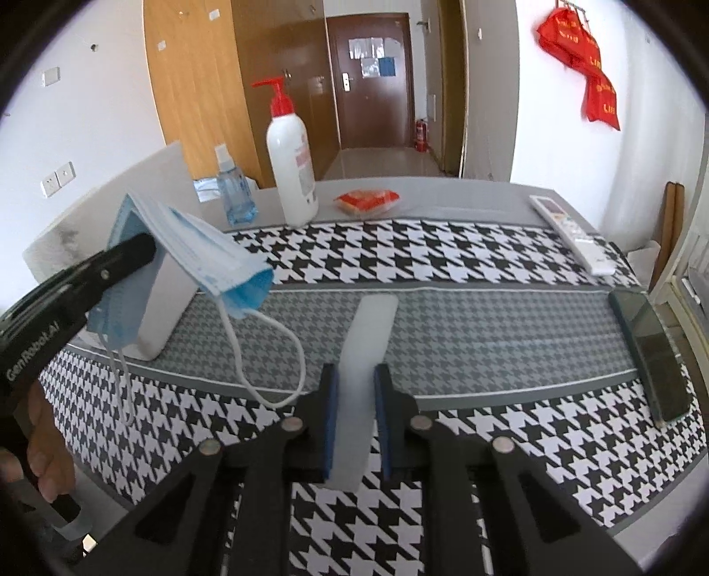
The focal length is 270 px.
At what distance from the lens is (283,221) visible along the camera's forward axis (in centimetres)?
36.4

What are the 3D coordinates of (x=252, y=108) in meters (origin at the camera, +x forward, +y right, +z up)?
(1.062, -0.528, 0.993)

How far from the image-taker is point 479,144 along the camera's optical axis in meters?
1.387

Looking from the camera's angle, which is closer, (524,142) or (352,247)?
(352,247)

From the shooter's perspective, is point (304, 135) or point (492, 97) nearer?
point (304, 135)

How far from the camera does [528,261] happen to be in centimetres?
25.8

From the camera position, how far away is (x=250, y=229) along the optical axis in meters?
0.358

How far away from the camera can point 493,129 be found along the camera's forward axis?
1.114m

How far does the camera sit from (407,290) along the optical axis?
242mm

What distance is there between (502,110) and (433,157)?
2.065m

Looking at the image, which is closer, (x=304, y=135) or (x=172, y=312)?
(x=172, y=312)

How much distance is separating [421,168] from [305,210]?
2.714 meters

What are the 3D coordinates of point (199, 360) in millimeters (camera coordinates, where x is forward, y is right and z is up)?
(205, -136, -52)

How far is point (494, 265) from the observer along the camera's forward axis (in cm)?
25.7

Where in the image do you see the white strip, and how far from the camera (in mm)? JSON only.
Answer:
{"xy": [363, 355], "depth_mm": 132}

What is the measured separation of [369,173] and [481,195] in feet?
8.055

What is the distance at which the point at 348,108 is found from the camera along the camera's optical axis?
293.9cm

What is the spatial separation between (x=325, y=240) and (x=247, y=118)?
122.6 centimetres

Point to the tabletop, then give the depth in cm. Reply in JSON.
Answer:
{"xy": [488, 319], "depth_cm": 21.0}
